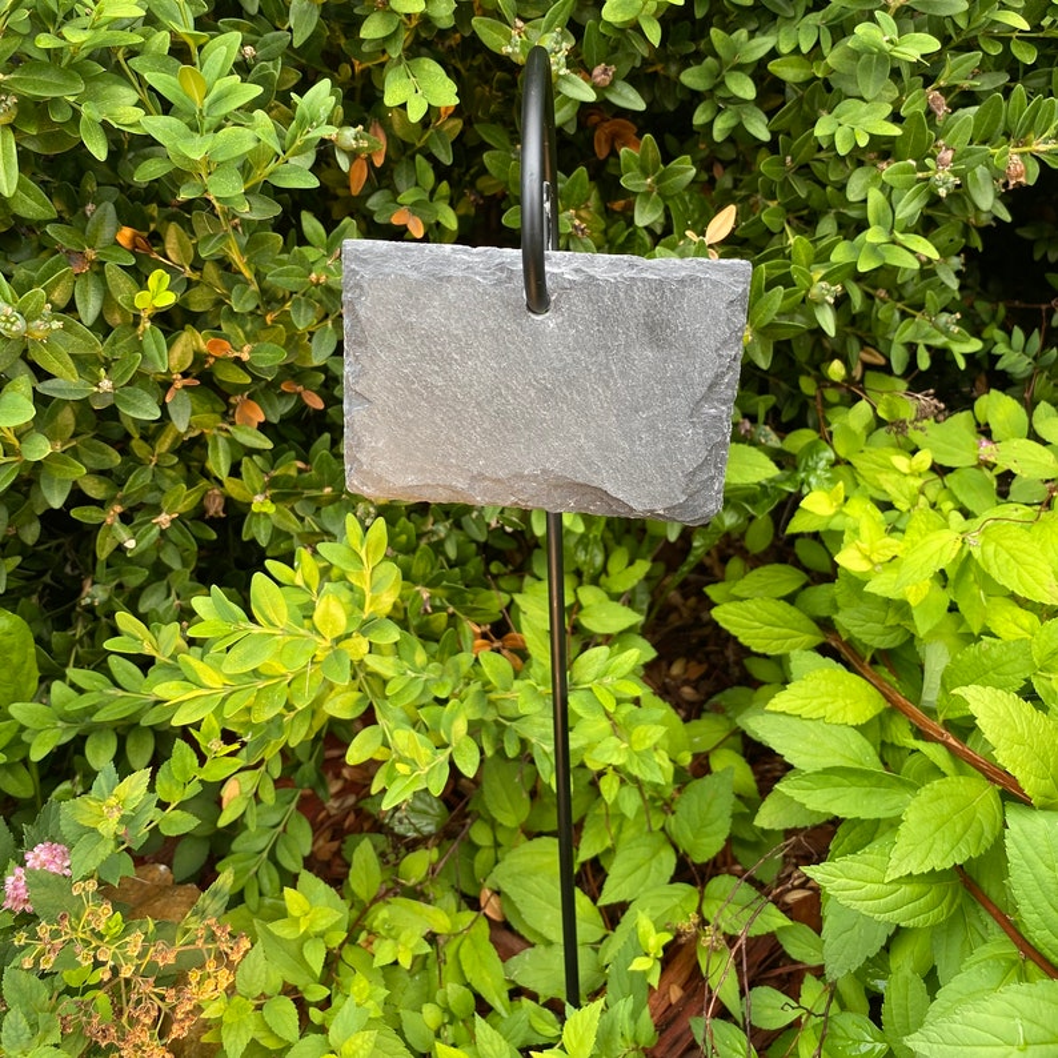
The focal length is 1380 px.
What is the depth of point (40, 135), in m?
0.564
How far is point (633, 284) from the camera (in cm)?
45.0
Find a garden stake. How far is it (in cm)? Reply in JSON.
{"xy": [542, 387], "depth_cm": 46.1}
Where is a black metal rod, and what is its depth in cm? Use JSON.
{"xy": [541, 299], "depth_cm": 44.9}
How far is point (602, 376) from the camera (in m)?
0.459
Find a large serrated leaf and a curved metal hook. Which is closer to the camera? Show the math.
Large serrated leaf: at (888, 894), depth ≈ 58.6 cm
Curved metal hook: at (537, 177), depth ≈ 43.9 cm
Comparison: 43.9 < 58.6
Closer to the camera: curved metal hook
